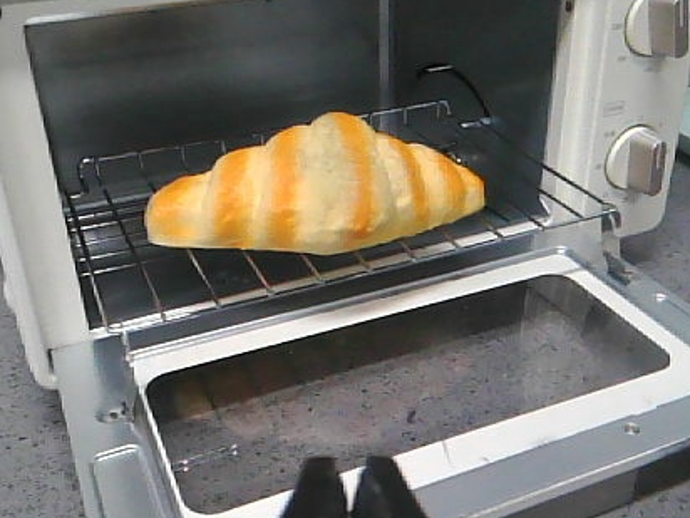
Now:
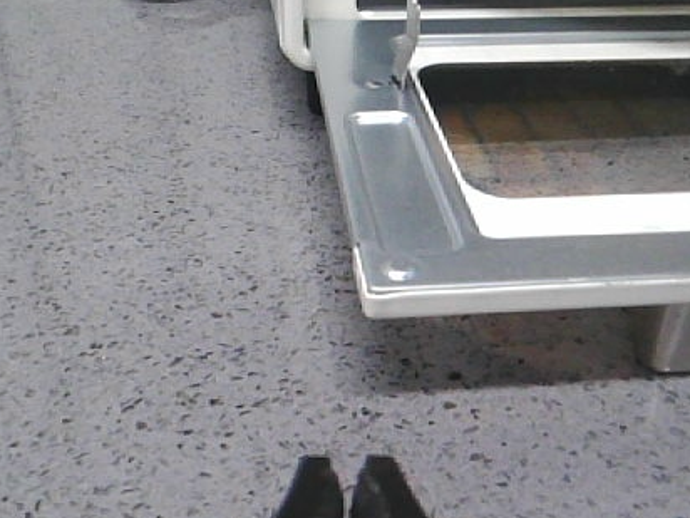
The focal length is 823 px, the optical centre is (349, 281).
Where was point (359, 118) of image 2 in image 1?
[99, 458]
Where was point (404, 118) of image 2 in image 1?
[134, 449]
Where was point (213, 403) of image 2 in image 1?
out of view
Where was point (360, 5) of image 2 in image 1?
[91, 325]
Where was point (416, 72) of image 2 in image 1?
[144, 389]
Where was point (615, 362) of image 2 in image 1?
out of view
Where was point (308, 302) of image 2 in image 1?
out of view
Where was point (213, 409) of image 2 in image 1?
out of view
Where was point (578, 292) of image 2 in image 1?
out of view
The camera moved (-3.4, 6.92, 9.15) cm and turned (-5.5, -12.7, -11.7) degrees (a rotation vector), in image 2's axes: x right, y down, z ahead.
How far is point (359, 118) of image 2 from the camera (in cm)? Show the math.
In image 1: (99, 458)
Lens distortion: small
Corrected for the turn = (99, 458) rotated by (5.5, 12.7, 11.7) degrees = (269, 338)
Shift in y = 338 - 118 = 220 px
Pixels from centre = 338 - 281 = 57 px
Depth = (focal length × move down - pixels from centre × move ahead) / shift = (823 × 6.92 - 57 × 9.15) / 220 = (5695.16 - 521.55) / 220 = 5173.61 / 220 = 23.5 cm
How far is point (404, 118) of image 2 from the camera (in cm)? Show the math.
In image 1: (134, 449)
Lens distortion: small
Corrected for the turn = (134, 449) rotated by (5.5, 12.7, 11.7) degrees = (301, 337)
Shift in y = 337 - 118 = 219 px
Pixels from centre = 337 - 281 = 56 px
Depth = (focal length × move down - pixels from centre × move ahead) / shift = (823 × 6.92 - 56 × 9.15) / 219 = (5695.16 - 512.4) / 219 = 5182.76 / 219 = 23.7 cm
